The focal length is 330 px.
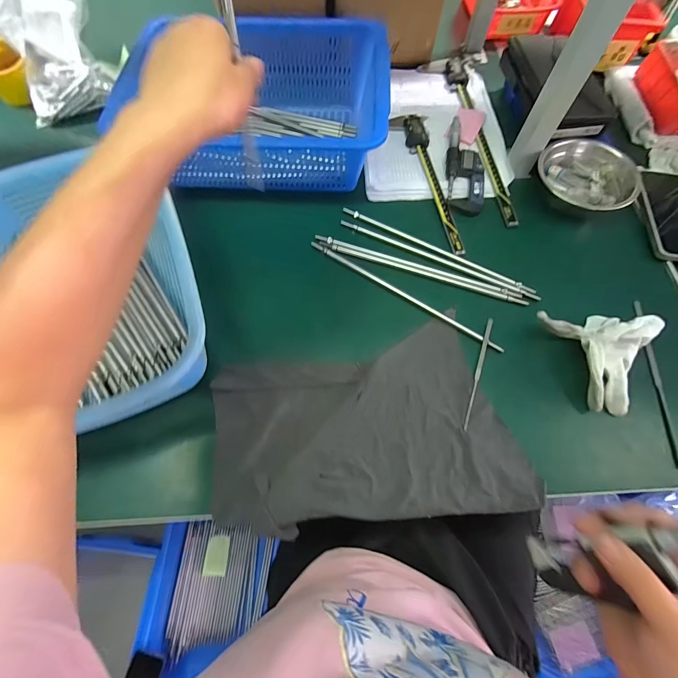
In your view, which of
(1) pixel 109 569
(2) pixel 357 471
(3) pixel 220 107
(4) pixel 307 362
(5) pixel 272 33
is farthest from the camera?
(1) pixel 109 569

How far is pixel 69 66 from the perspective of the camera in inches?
20.56

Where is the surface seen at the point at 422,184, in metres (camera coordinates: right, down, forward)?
(0.124, -0.228, 0.494)

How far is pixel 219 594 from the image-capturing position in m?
0.855

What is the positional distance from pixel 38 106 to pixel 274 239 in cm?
46.3

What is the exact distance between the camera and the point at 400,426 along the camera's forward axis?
0.362 m

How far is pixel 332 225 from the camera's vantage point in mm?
470

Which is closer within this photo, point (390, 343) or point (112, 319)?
point (112, 319)

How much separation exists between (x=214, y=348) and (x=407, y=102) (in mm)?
516

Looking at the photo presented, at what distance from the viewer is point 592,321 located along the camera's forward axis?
399 mm

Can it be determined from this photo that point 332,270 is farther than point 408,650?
Yes

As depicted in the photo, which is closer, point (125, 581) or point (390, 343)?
point (390, 343)

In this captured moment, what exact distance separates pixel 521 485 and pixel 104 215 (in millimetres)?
411

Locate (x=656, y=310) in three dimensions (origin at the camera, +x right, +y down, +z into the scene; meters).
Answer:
(0.416, -0.038, 0.439)

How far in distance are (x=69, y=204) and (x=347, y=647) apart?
0.307 m

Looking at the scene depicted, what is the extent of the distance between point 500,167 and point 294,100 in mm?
353

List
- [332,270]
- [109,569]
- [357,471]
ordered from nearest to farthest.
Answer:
[357,471], [332,270], [109,569]

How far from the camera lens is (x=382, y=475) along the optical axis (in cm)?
34.1

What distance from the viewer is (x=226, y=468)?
33.7cm

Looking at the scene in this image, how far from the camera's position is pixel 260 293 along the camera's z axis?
0.417 meters

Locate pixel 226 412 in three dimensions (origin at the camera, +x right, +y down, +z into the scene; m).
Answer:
(-0.121, 0.079, 0.360)

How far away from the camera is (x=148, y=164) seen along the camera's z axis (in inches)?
7.52

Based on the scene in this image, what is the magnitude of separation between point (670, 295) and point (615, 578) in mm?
388
